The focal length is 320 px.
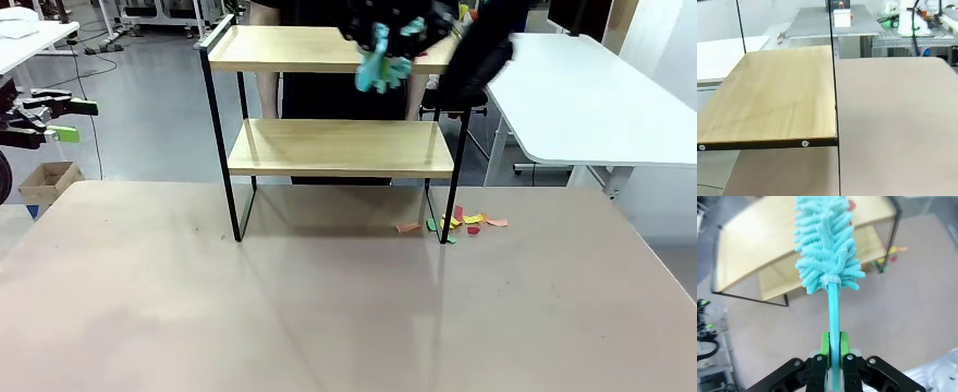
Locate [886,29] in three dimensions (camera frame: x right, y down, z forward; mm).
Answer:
(434, -497, 2261)

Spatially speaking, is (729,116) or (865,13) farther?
(865,13)

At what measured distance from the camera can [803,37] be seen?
1.89 meters

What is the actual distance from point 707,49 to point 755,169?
1046 mm

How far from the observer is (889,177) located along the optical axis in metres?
0.54

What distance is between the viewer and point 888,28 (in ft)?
7.50

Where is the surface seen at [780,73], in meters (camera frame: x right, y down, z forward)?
(-0.083, -0.044, 0.561)

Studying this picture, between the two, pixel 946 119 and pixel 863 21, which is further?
pixel 863 21

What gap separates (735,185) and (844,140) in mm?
243

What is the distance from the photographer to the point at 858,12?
240.5 centimetres

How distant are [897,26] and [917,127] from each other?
1767 millimetres

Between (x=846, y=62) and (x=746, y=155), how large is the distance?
57.9 cm

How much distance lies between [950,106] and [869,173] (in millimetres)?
344

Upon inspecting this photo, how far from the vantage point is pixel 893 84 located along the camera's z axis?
0.91m

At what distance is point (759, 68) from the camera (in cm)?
60.2

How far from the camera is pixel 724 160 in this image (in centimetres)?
195.9

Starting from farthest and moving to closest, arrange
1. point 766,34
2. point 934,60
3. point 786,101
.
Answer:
1. point 766,34
2. point 934,60
3. point 786,101

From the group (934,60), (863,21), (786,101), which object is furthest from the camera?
(863,21)

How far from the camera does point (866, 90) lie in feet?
2.89

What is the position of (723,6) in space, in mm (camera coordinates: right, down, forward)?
(-962, -894, 2859)

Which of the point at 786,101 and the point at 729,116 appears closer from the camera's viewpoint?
the point at 729,116

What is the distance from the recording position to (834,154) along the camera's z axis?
1.987 ft

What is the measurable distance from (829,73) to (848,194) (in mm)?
206
